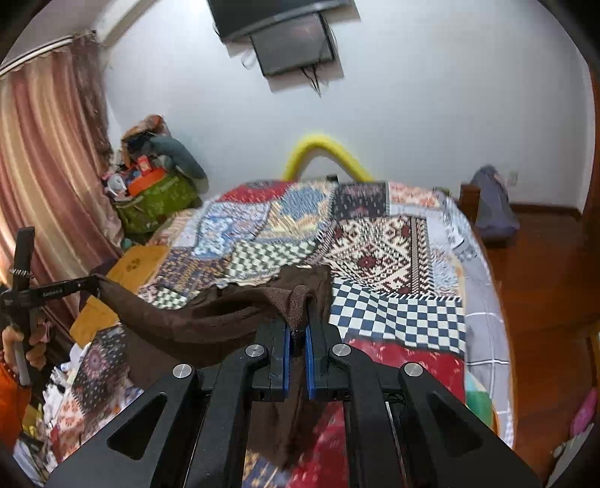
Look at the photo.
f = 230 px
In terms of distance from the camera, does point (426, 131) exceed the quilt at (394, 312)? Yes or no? Yes
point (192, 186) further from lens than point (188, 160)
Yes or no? Yes
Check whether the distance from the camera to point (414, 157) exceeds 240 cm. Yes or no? No
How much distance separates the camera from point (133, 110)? Along the camera's viewing axis, point (133, 110) is 132.1 cm out.
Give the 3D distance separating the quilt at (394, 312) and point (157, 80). Going straight from the quilt at (394, 312) to point (157, 80) covers 191.1 cm.
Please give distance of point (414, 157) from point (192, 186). The vector from point (414, 157) to point (192, 186) has a length of 156.5 cm.
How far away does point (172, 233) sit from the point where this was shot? The distance from the camera to point (172, 233) is 91.9 cm.
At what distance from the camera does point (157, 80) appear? In this image, the depth of point (157, 80) is roughly 112.3 cm.
